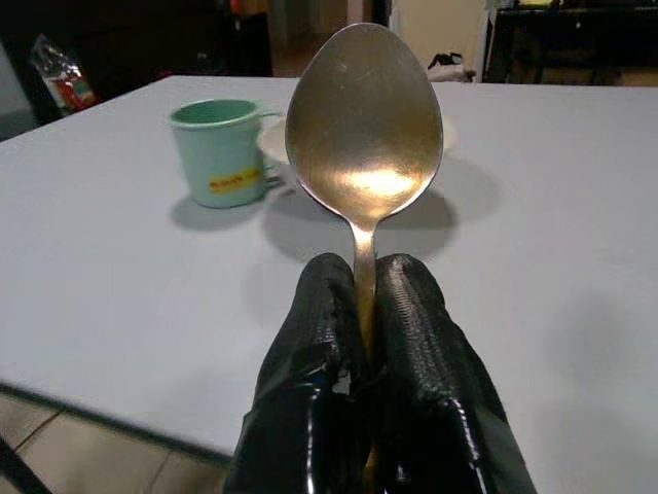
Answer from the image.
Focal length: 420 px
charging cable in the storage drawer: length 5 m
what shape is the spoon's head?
Oval, like an egg
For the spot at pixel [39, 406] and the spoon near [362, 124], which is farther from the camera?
The spot at pixel [39, 406] is more distant.
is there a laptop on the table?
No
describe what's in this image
Two black gripper fingers hold a metal spoon upright over a white table, with a light green mug and a partly hidden white dish behind it.
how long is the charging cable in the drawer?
5 m
